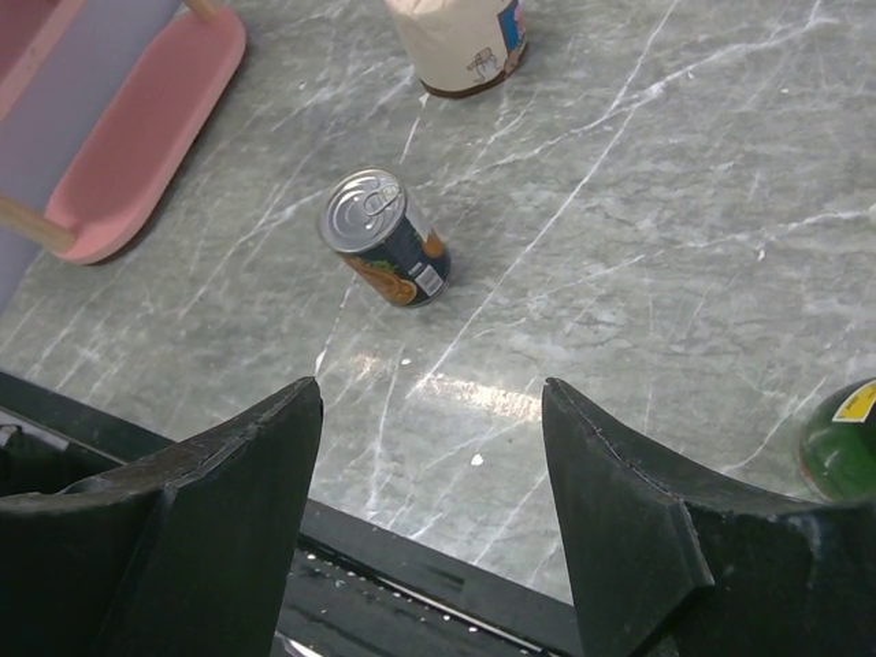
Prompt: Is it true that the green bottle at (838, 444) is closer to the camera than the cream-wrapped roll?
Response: Yes

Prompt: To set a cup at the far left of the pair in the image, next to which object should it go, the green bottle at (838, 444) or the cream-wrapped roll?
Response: The cream-wrapped roll

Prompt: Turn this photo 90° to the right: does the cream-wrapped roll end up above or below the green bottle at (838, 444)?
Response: Above

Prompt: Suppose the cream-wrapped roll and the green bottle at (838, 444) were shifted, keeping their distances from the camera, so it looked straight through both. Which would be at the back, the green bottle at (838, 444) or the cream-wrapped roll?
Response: The cream-wrapped roll

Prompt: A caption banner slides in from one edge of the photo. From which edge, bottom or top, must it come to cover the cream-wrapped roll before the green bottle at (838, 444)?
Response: Top

